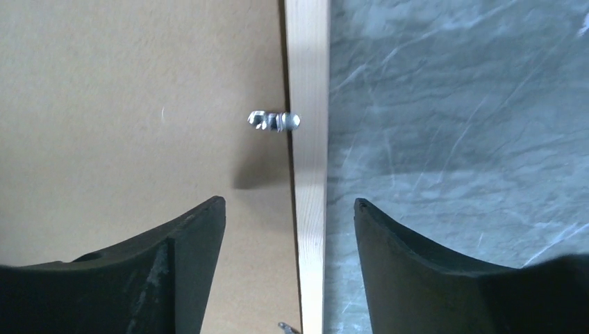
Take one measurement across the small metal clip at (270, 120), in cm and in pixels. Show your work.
Actual size ≈ 2.6 cm
Edge pixels: (247, 119), (299, 123)
Size in pixels = √((299 − 247)² + (123 − 119)²) = 52 px
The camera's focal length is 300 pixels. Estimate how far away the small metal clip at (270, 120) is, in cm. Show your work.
Distance from the camera = focal length × actual size / size in pixels = 300 × 2.6 / 52 = 15.0 cm
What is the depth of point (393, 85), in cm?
13.7
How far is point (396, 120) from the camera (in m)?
0.146
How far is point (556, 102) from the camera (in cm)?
13.1
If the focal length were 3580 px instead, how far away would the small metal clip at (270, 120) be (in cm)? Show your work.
Distance from the camera = focal length × actual size / size in pixels = 3580 × 2.6 / 52 = 179.0 cm
